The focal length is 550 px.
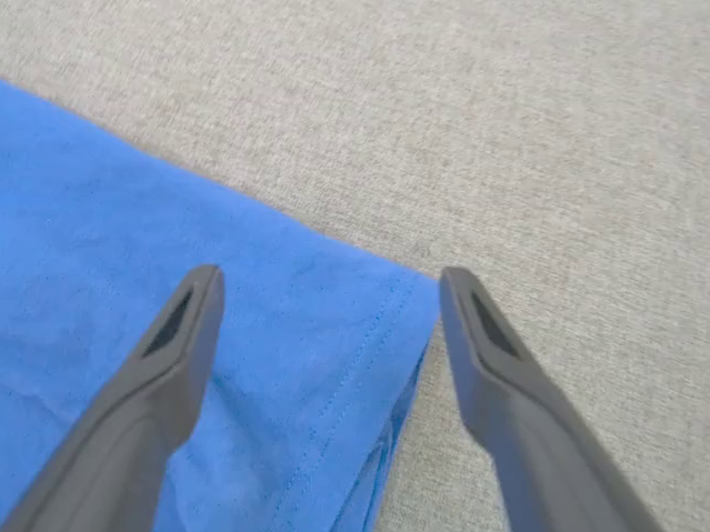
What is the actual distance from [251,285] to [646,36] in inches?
8.90

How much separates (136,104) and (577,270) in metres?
0.189

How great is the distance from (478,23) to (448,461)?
19.0cm

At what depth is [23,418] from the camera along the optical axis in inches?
7.42

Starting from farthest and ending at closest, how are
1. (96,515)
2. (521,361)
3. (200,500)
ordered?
(200,500), (521,361), (96,515)

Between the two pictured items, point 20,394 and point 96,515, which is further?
point 20,394

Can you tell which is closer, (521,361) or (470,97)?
(521,361)

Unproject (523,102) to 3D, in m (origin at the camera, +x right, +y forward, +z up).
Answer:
(0.074, 0.239, 0.072)

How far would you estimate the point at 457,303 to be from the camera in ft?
0.327

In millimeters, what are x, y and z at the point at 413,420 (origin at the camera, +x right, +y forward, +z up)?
(20, 202, -54)

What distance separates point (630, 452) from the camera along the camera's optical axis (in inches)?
8.08

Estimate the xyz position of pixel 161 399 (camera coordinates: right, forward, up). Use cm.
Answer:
(-2.7, 7.9, -1.9)

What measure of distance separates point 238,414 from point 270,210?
0.072 m

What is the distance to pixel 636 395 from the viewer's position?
0.688 feet

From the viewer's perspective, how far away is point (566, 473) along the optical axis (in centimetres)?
7.1

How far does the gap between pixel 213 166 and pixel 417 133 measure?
0.085 meters

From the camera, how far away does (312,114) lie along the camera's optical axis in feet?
0.735

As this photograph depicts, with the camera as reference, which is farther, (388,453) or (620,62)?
(620,62)

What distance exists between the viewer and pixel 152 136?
214 millimetres

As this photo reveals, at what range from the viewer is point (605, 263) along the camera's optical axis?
22.1 centimetres

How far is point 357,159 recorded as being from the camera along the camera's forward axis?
0.724 feet

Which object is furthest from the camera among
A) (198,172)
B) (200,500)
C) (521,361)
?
(198,172)

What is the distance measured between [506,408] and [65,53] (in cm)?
22.8
